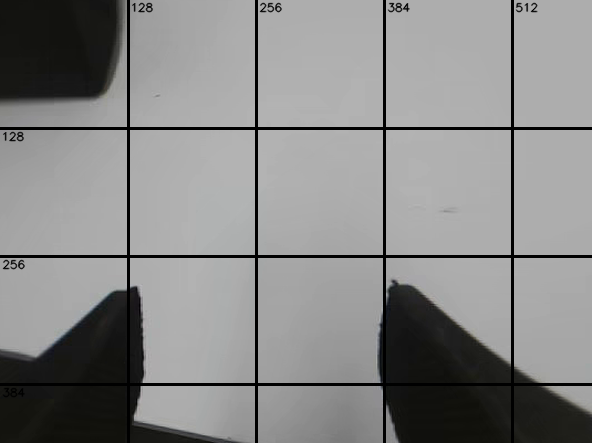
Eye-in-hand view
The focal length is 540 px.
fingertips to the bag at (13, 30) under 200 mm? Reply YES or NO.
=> NO.
